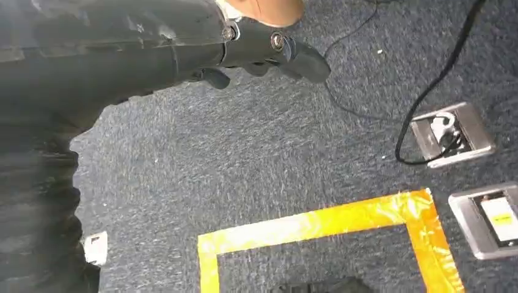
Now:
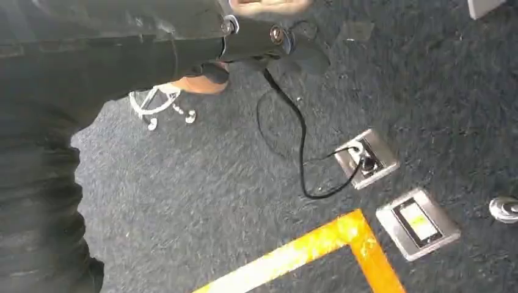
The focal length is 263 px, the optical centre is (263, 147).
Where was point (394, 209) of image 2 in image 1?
[474, 198]
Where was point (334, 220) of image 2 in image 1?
[393, 195]
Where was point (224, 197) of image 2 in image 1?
[268, 144]
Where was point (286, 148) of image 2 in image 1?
[352, 104]
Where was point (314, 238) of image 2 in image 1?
[364, 208]
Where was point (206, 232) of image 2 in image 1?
[241, 176]
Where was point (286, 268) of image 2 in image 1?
[324, 231]
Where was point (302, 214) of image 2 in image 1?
[355, 180]
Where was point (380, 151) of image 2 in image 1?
[473, 130]
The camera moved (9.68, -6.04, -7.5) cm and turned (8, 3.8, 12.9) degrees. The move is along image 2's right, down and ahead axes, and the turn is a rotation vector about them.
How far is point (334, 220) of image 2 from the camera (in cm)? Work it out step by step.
Match in image 1: (393, 195)
Lens distortion: small
With the camera's turn undone = (393, 195) rotated by (-8, -3.8, -12.9) degrees = (387, 203)
Shift in x = 387 − 334 = 53 px
Pixels from centre = 387 − 263 = 124 px
Depth = (focal length × move right − pixels from centre × move ahead) / shift = (263 × 9.68 − 124 × (-7.5)) / 53 = (2545.84 − (-930)) / 53 = 3475.84 / 53 = 65.6 cm
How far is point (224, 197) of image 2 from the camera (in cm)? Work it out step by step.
Match in image 1: (268, 144)
Lens distortion: small
With the camera's turn undone = (268, 144) rotated by (-8, -3.8, -12.9) degrees = (254, 182)
Shift in x = 254 − 224 = 30 px
Pixels from centre = 254 − 263 = -9 px
Depth = (focal length × move right − pixels from centre × move ahead) / shift = (263 × 9.68 − (-9) × (-7.5)) / 30 = (2545.84 − 67.5) / 30 = 2478.34 / 30 = 82.6 cm
